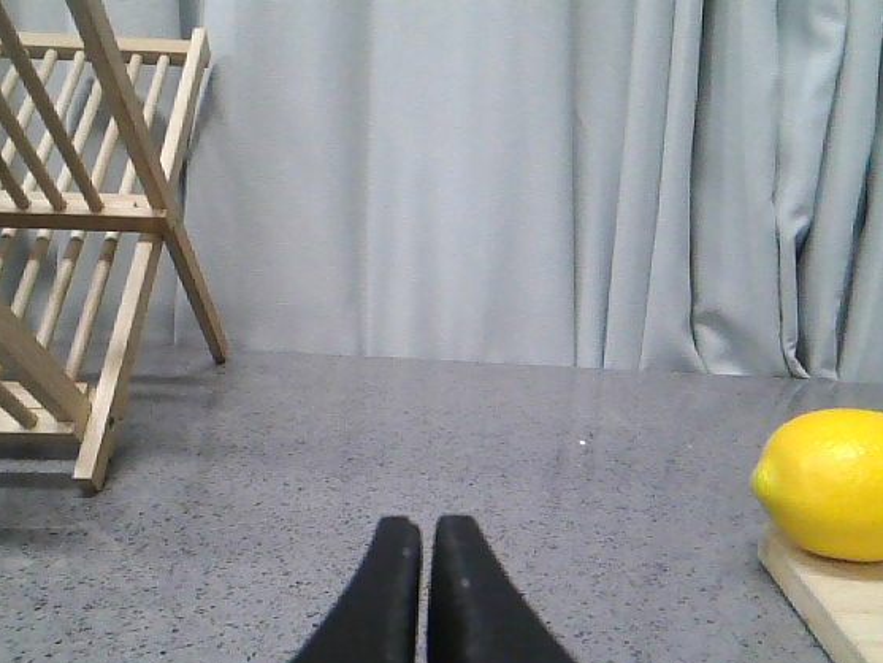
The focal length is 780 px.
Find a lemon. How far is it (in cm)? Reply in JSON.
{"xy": [842, 476], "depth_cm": 31.8}
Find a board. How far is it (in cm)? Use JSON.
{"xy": [869, 611], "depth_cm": 30.6}
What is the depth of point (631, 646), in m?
0.311
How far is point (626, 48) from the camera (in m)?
0.658
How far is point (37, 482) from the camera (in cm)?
43.8
